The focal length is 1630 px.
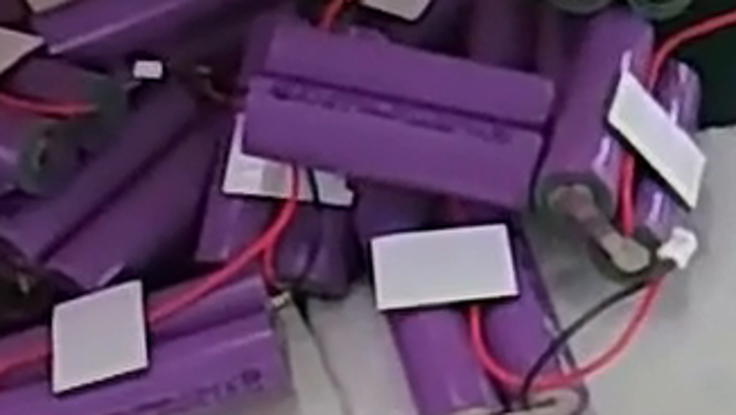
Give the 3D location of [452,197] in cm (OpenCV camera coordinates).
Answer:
(1.9, -0.2, 36.3)

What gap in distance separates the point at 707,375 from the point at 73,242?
0.148 meters

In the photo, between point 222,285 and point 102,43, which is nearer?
point 222,285

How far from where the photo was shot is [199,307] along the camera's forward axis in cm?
35.9

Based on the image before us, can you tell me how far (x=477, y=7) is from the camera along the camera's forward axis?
0.424 metres

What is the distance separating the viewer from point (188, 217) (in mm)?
386

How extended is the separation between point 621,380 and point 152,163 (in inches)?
4.89

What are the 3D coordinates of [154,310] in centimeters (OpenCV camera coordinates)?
(-4.7, 2.3, 36.2)

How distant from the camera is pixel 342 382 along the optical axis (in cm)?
36.2

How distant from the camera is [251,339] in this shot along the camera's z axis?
0.352 meters

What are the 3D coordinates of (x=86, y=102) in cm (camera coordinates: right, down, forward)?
(-6.6, -2.5, 38.9)

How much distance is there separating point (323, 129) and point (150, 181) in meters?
0.052

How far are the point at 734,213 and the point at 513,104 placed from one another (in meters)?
0.060

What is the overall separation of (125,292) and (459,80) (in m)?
0.090

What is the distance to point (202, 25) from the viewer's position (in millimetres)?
422

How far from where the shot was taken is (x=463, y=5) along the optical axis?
1.408ft

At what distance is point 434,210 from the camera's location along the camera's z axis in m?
0.365

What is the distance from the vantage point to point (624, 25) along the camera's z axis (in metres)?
0.391

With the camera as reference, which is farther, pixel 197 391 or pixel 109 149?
pixel 109 149

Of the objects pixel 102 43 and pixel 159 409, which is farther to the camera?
pixel 102 43

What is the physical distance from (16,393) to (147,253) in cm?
4.8
